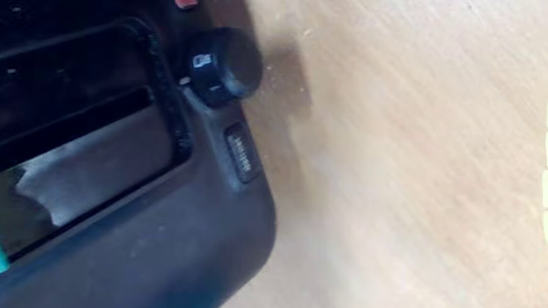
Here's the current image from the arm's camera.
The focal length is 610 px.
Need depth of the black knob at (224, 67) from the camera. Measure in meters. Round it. 0.29 m, roughly.
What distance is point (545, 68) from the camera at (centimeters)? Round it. Around 28 cm.
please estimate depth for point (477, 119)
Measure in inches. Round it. About 12 in.
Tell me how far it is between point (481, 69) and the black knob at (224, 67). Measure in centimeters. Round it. My estimate is 12 cm.
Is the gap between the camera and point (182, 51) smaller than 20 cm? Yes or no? no
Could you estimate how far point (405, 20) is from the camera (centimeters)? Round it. Maybe 30 cm.
